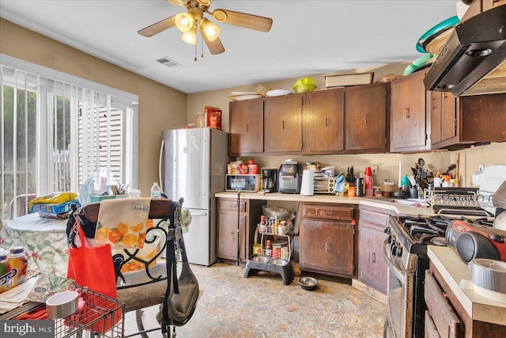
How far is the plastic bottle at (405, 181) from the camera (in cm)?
260.9
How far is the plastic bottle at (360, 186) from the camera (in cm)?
274.8
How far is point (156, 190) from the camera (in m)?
2.494
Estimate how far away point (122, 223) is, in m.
1.154
